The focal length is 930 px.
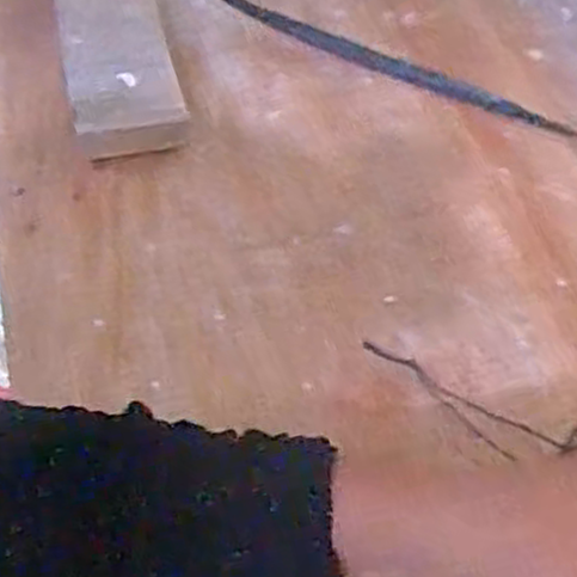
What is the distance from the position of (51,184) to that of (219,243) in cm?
10.4

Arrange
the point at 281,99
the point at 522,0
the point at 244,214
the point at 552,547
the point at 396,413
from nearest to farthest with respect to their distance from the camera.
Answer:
1. the point at 552,547
2. the point at 396,413
3. the point at 244,214
4. the point at 281,99
5. the point at 522,0

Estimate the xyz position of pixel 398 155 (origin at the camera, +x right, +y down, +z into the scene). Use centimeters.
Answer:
(6.7, -8.1, 56.2)

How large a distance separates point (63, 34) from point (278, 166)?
6.69 inches

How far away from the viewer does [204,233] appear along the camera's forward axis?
1.698ft

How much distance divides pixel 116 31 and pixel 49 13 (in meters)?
0.078

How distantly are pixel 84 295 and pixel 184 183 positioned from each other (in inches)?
3.61

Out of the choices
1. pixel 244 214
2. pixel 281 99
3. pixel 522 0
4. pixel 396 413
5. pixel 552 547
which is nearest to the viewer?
pixel 552 547

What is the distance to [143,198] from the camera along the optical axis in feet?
1.728

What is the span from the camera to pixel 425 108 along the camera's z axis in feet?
1.951

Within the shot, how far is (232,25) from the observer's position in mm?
627

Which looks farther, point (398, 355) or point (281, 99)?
point (281, 99)

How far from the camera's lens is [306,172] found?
0.550 m

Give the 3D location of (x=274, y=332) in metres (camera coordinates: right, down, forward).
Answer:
(-0.007, 0.023, 0.488)

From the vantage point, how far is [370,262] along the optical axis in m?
0.515

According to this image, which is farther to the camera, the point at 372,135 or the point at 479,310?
the point at 372,135

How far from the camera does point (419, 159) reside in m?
0.563

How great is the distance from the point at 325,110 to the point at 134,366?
0.702 ft

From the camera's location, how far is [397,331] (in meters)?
0.490

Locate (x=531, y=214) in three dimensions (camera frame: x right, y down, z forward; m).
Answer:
(0.145, -0.044, 0.552)

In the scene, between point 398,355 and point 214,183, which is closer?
point 398,355

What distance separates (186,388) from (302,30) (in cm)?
28.8

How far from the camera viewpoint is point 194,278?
1.632ft
